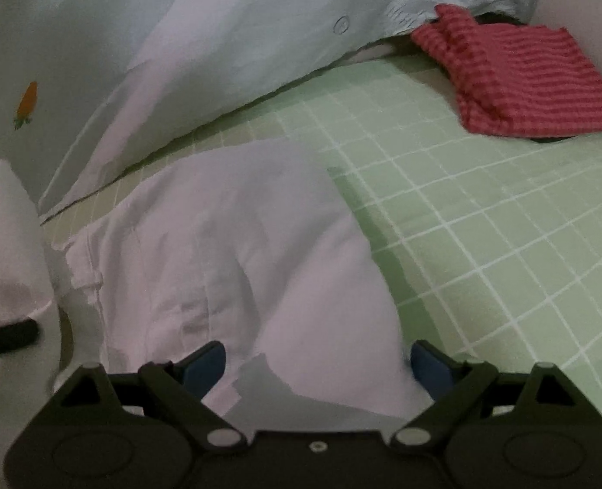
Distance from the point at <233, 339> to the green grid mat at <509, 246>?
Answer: 20.8 centimeters
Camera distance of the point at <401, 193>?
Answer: 26.6 centimeters
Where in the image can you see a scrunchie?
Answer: not in this picture
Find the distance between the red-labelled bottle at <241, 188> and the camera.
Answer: red-labelled bottle not found
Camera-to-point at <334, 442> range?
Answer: 5.3 centimeters
